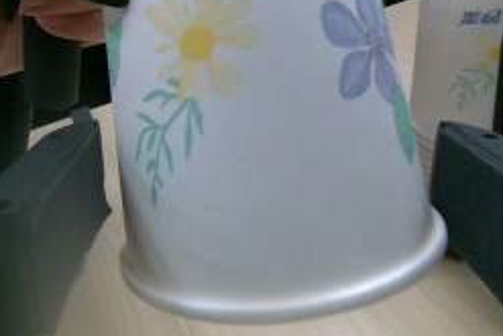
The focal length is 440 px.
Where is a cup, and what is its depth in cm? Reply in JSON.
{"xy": [286, 225], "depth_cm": 7.2}
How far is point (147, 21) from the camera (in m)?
0.075
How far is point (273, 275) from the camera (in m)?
0.072
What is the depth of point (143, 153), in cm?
7.9
